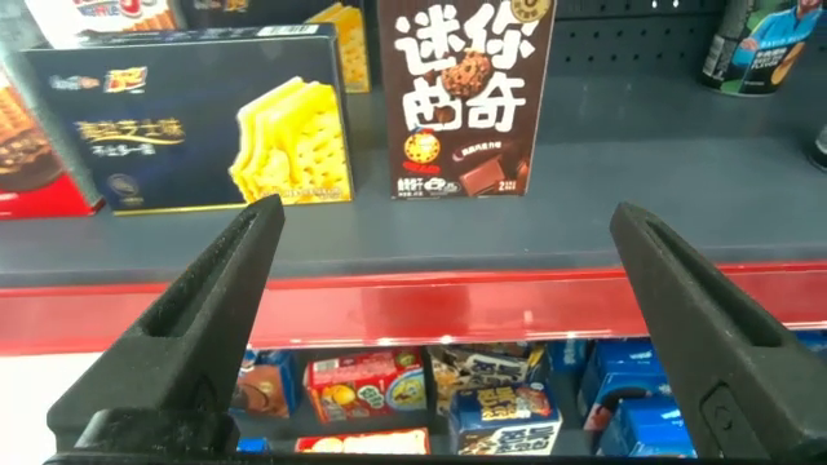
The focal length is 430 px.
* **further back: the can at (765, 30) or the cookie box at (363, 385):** cookie box
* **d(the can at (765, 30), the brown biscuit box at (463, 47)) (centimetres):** 33
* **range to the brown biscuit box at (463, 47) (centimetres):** 22
